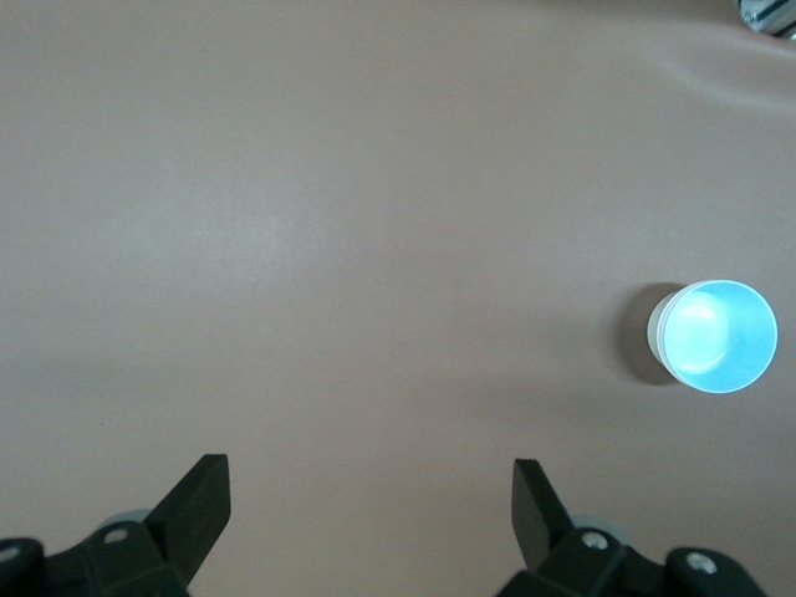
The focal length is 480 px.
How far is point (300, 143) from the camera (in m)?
0.550
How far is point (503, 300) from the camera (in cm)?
55.7
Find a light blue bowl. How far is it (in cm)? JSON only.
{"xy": [712, 332], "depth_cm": 54.7}
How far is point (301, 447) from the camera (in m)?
0.565
